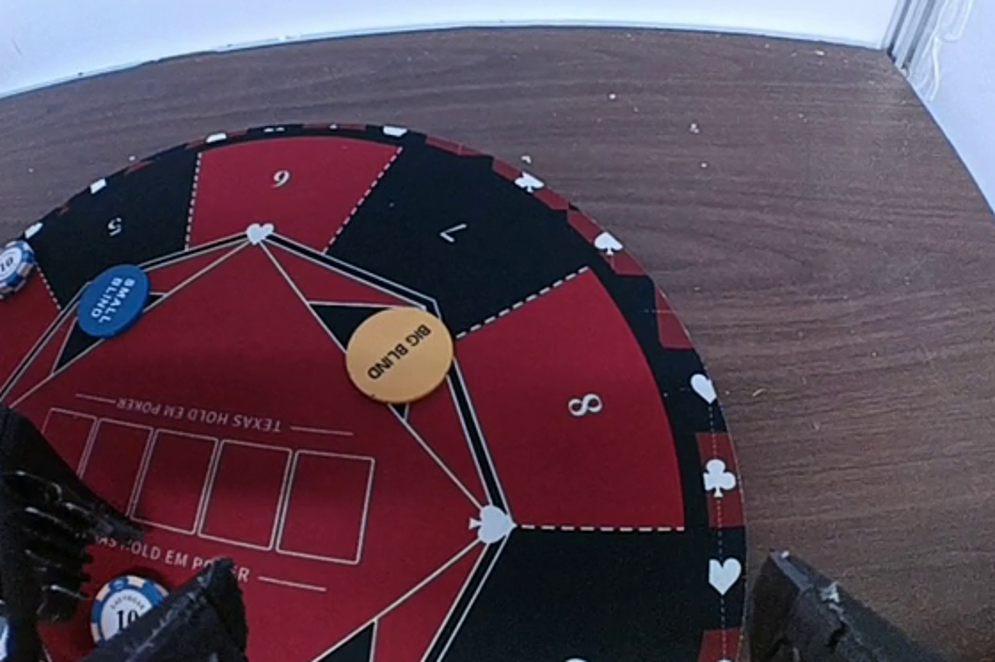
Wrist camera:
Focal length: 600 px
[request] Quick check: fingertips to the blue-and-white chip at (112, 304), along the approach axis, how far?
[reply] 197 millimetres.
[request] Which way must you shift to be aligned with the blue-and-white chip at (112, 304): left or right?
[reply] Left.
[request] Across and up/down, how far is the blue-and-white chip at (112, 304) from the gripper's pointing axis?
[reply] 213 millimetres left; 40 millimetres down.
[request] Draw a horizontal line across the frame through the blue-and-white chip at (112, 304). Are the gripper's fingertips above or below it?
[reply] Below.
